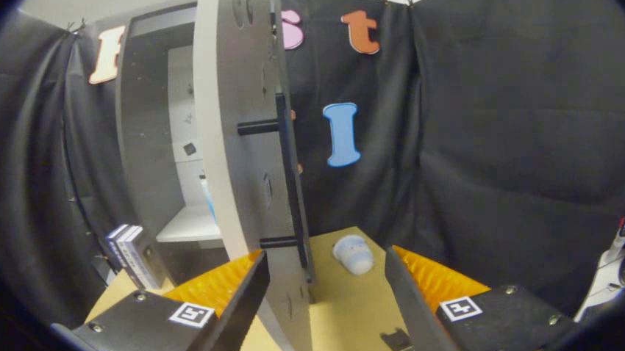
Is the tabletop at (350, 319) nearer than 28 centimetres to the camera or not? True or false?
False.

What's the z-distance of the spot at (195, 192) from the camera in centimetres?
73.2

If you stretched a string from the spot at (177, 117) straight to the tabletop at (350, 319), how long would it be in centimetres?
87.0

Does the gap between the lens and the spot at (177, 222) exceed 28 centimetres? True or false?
True.

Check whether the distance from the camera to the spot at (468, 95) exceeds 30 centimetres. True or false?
True.

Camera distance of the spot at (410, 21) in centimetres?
93.0

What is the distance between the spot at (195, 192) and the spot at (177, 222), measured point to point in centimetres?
18.1

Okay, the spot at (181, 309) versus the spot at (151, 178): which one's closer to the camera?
spot at (181, 309)

